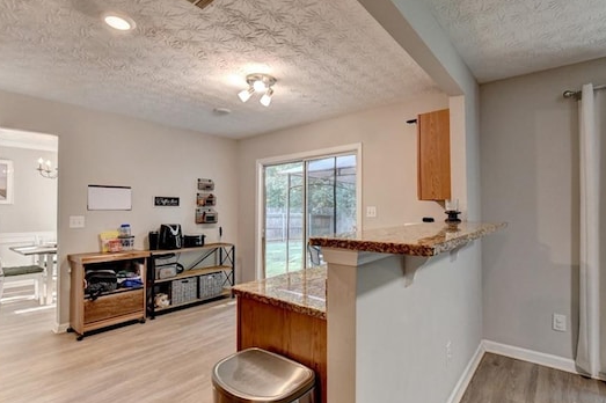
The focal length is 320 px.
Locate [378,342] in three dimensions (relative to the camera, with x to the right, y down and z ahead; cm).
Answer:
(31, 57, 128)

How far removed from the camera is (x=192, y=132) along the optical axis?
15.5ft

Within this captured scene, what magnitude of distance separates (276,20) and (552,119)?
2326 mm

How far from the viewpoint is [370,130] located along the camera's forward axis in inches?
142

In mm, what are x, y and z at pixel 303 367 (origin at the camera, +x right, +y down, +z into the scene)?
(4, 723, 1382)

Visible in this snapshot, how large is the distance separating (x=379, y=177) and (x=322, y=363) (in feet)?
8.13

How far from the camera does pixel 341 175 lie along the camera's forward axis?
3994mm

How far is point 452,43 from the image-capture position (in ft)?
7.03

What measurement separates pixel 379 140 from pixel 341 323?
2713 mm

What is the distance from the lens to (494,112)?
2785 mm

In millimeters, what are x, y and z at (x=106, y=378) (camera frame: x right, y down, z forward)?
(-1522, 1374, 2555)

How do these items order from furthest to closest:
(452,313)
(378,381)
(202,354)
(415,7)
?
(202,354)
(452,313)
(415,7)
(378,381)

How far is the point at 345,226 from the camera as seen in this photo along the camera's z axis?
3987 millimetres

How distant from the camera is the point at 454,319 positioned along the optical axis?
83.5 inches

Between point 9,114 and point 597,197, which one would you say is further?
point 9,114

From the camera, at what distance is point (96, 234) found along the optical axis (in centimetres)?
384

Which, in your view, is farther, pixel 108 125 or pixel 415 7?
pixel 108 125

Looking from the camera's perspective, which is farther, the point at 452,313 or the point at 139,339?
the point at 139,339

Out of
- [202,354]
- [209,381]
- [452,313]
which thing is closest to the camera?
[452,313]

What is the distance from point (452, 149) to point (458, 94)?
43 centimetres

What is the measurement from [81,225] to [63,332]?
1149 mm

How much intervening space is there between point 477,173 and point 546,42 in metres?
1.08

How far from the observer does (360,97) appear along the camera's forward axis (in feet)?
10.6
